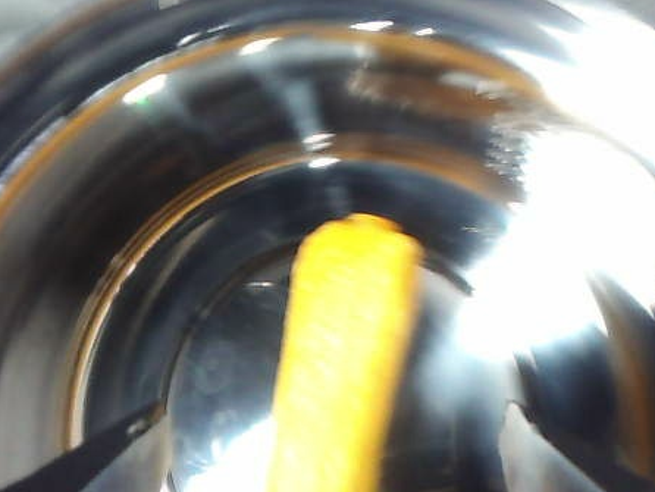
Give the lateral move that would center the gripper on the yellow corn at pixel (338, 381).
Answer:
0.1 cm to the right
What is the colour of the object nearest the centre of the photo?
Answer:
Yellow-orange
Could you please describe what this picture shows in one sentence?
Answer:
The picture shows a blurry, elongated yellow-orange object in front of the shiny interior of a round metal container, with the tips of two gripper fingers at the lower edges.
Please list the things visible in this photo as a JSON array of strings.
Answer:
["shiny round metal container", "elongated yellow-orange object", "two gripper fingers"]
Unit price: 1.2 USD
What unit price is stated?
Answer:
The stated unit price is 1.2 USD.
